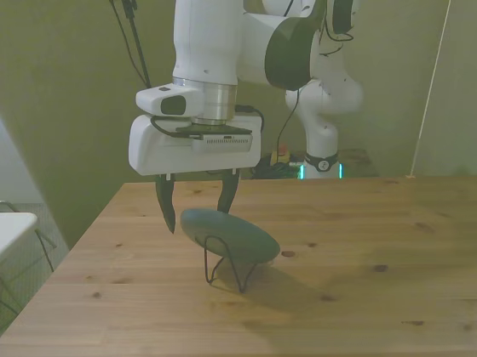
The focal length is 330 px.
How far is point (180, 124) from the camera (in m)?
0.43
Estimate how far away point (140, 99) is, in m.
0.42
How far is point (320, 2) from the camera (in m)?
0.53
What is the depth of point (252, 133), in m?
0.52
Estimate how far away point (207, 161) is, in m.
0.49
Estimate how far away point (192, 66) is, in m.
0.41
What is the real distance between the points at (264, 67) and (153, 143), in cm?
18.6
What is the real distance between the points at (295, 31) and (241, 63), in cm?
8.9
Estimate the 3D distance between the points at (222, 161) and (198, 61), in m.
0.15
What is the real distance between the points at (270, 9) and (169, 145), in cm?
37.6
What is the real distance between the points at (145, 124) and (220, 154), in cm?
12.0
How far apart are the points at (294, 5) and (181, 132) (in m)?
0.33
